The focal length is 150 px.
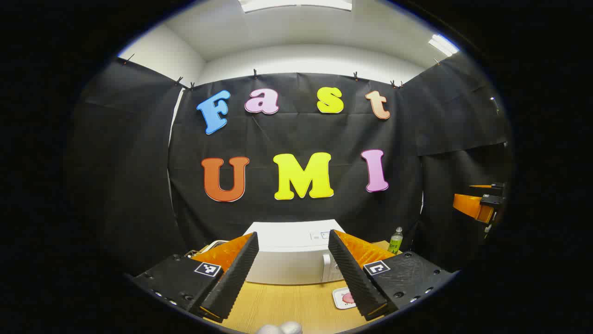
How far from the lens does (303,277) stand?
1.222 ft

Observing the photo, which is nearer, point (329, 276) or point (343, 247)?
point (343, 247)

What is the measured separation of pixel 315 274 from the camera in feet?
1.221

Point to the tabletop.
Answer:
[287, 306]

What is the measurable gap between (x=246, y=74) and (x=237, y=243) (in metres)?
1.175

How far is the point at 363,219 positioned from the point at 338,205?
204 millimetres

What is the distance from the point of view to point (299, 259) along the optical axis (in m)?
0.372

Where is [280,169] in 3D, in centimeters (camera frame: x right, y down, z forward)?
(-8.1, -0.1, 81.6)

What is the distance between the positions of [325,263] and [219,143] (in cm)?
86.1

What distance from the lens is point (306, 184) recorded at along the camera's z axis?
32.33 inches

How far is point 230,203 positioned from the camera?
2.507 ft

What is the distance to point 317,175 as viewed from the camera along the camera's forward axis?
827 millimetres

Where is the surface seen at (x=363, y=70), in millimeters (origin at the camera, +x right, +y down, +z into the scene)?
(579, -950, 876)

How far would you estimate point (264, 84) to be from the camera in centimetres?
83.8

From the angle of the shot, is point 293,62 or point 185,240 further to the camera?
point 293,62

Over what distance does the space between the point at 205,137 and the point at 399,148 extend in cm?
124.7

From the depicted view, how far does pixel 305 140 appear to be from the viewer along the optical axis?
2.744 feet

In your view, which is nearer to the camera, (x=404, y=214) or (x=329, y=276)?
(x=329, y=276)
